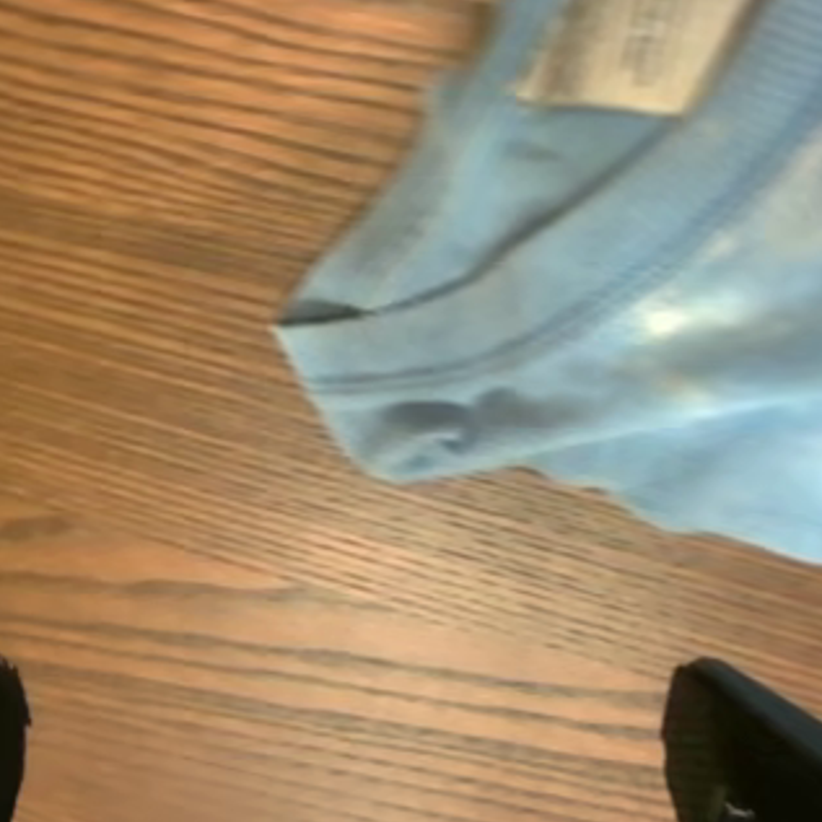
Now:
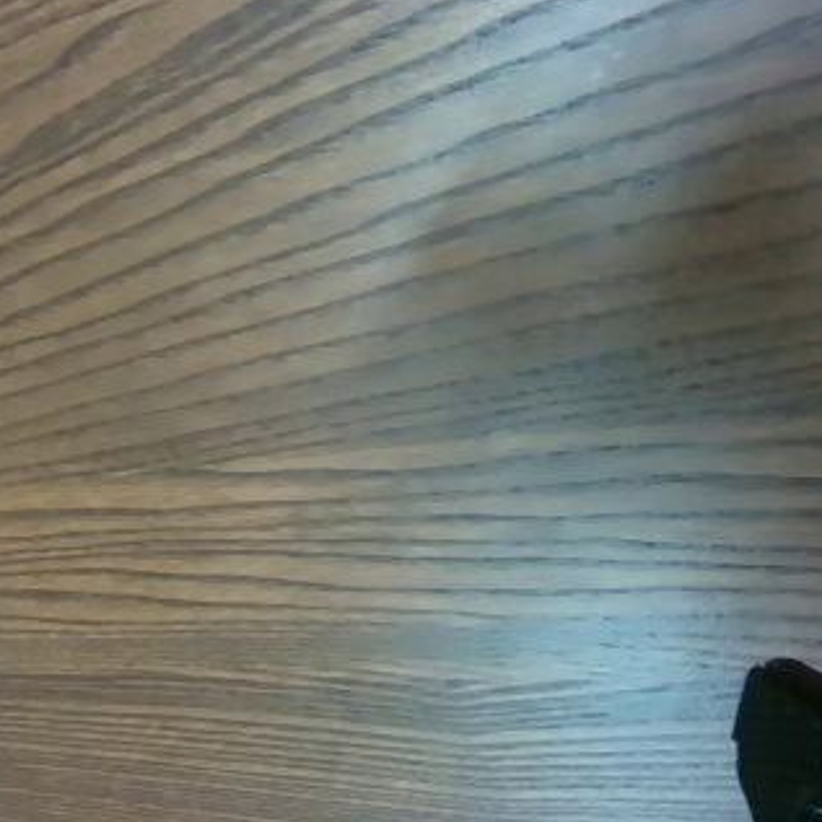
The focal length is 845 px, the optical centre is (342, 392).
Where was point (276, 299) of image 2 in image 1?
out of view
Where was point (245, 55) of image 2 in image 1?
out of view
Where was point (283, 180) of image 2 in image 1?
out of view
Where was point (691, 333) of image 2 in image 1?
out of view
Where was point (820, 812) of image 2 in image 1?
on the gripper
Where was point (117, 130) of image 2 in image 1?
out of view
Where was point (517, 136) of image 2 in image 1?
out of view
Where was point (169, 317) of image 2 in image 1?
out of view
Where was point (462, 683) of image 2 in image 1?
out of view
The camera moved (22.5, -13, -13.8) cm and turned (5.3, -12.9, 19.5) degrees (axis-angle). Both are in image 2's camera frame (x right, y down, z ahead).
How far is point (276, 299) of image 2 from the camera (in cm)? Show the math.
In image 1: out of view, so can't triangulate
Depth by eye ≈ 21.6 cm
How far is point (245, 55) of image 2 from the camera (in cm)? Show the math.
In image 1: out of view, so can't triangulate
Depth by eye ≈ 19.7 cm
